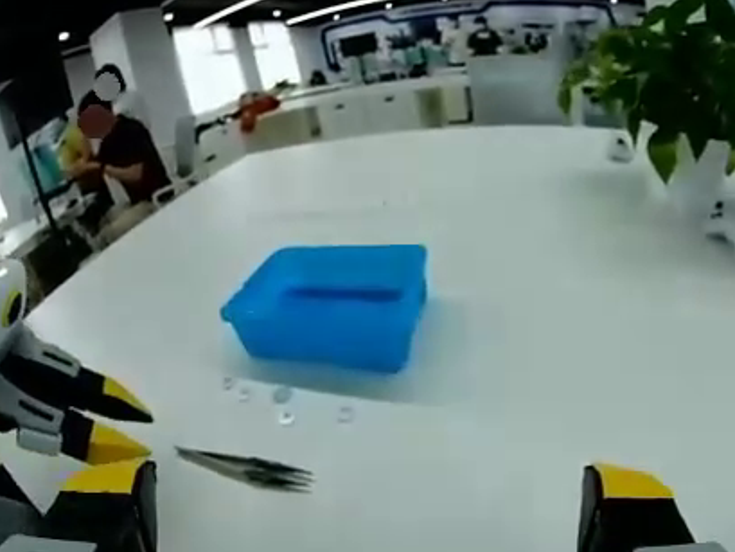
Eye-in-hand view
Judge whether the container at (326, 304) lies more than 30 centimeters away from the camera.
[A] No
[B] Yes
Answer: [B]
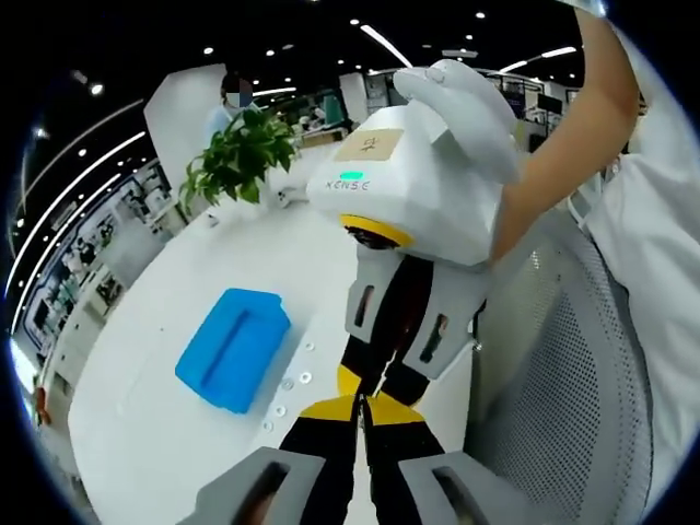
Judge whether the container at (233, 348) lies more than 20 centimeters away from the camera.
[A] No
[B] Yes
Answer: [B]
